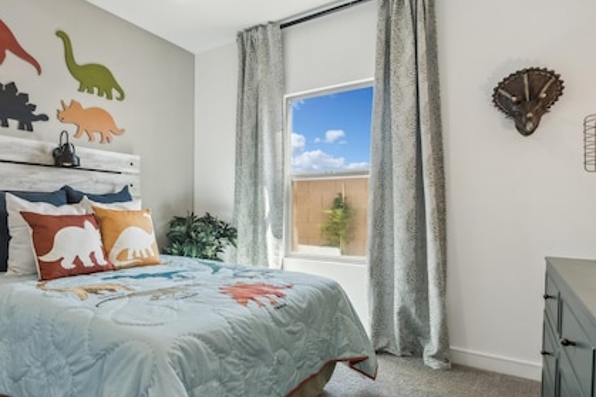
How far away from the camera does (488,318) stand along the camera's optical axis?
265 cm

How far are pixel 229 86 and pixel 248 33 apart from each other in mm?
513

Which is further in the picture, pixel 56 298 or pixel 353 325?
pixel 353 325

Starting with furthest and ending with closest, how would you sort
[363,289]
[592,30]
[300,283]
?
[363,289] > [592,30] > [300,283]

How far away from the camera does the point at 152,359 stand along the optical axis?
1033 mm

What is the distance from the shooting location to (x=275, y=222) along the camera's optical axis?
332 centimetres

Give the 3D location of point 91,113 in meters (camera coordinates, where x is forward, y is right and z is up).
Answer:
(2.81, -1.65, 0.68)

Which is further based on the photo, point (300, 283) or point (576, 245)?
point (576, 245)

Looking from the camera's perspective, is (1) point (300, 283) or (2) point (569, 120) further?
(2) point (569, 120)

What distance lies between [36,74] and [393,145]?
2.57 m

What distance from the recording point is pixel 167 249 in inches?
132

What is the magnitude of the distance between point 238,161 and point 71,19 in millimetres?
1732

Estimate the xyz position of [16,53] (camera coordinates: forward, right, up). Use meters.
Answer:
(2.32, -1.90, 0.98)

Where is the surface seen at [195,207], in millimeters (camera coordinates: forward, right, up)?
(3832, -1095, -93)

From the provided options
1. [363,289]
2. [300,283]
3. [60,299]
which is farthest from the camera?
[363,289]

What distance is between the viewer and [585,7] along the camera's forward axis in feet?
8.03

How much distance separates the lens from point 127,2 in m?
2.89

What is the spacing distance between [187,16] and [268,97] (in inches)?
38.3

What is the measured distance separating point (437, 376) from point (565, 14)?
230 centimetres

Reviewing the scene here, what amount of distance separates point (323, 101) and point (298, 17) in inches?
29.2

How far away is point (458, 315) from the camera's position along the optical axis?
2714mm

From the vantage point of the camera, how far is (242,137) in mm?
3447

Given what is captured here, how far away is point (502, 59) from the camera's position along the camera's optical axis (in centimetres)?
264
